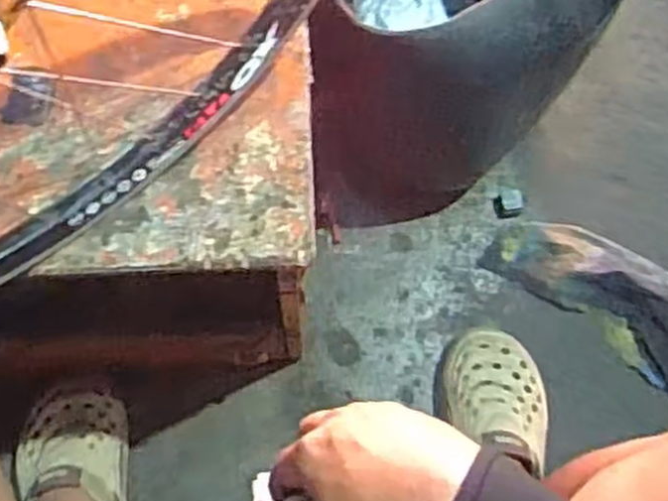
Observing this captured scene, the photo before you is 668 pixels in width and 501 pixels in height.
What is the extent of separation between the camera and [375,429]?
491 millimetres

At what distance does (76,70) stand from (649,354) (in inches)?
31.37

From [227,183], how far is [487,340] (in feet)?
1.671

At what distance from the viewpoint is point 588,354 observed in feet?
3.481

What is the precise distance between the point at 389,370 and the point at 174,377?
27.4cm

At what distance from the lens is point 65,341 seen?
1022mm

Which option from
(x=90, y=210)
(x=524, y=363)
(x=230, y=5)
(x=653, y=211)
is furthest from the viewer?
(x=653, y=211)

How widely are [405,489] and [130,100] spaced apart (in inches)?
13.65

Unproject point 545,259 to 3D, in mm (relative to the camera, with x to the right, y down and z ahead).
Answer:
(279, 9, 1060)

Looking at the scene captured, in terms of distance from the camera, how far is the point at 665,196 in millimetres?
1132

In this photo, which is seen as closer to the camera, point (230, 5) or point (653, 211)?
point (230, 5)

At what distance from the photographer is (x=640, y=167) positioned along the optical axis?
1.138m

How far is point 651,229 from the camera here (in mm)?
1126

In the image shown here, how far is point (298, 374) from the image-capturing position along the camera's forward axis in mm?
1024

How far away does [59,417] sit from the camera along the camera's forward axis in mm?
954

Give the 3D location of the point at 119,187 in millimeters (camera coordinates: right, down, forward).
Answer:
(-154, -46, 567)

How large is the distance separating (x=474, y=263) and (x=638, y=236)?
250mm

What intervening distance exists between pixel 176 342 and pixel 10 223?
0.485 metres

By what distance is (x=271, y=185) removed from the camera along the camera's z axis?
586mm

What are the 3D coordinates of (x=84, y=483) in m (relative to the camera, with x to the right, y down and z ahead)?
(-0.267, 0.246, 0.881)

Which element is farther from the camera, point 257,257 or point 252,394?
point 252,394

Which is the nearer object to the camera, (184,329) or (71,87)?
(71,87)

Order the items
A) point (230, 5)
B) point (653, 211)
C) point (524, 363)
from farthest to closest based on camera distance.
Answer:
1. point (653, 211)
2. point (524, 363)
3. point (230, 5)
